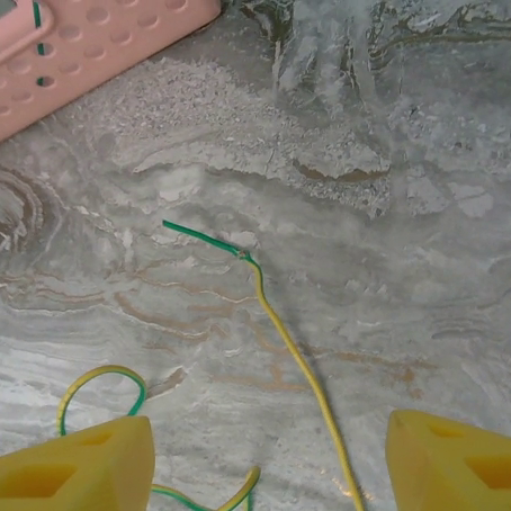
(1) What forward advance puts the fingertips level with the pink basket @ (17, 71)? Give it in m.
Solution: 0.140
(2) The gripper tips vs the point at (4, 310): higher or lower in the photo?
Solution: lower
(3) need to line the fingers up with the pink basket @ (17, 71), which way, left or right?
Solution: left
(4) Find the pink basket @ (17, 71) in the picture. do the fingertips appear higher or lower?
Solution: lower
